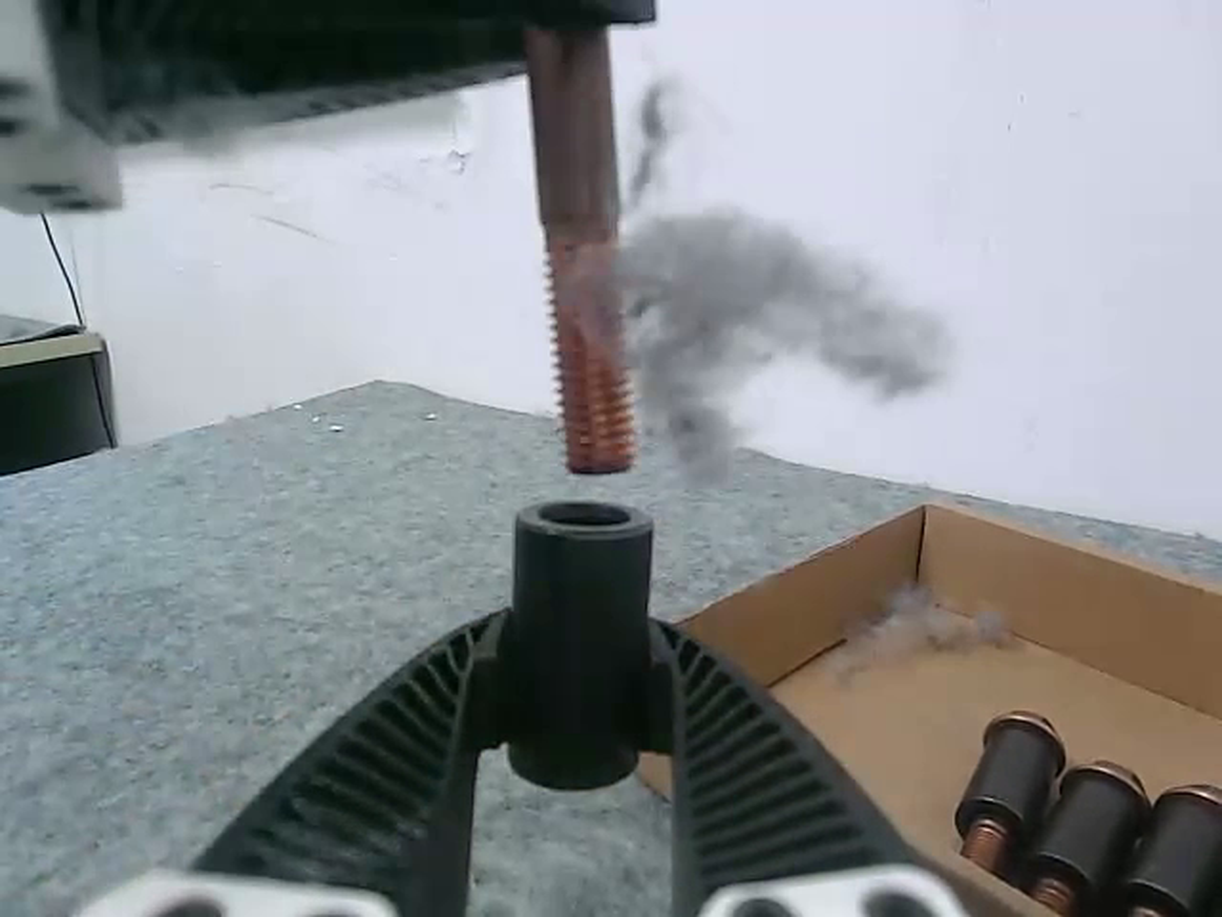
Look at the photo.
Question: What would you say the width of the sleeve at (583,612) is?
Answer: About 2.0 centimetres.

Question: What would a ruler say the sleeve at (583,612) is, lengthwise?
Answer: About 3.9 centimetres.

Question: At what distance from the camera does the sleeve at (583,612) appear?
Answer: About 11.2 centimetres.

